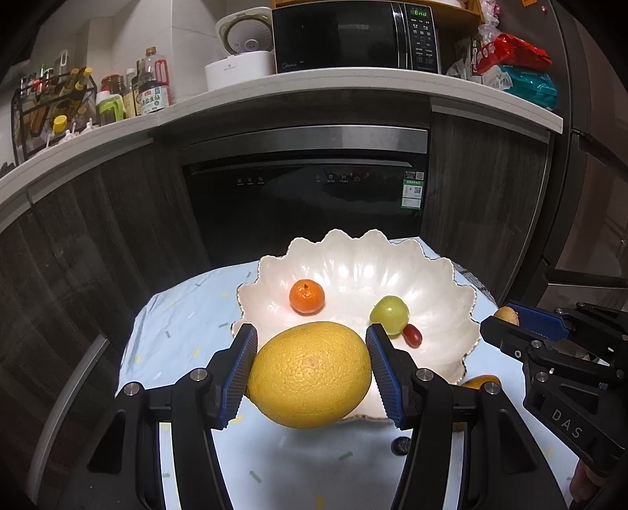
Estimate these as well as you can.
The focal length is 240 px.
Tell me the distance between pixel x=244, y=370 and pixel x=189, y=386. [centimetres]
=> 2.8 cm.
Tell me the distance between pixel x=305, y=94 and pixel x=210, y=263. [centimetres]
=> 56.4 cm.
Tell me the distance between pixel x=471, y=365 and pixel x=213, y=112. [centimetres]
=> 66.6 cm.
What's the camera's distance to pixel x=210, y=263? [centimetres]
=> 72.3 cm.
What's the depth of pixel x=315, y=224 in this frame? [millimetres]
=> 567 mm.
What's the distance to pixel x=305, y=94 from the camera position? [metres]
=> 0.386 m.
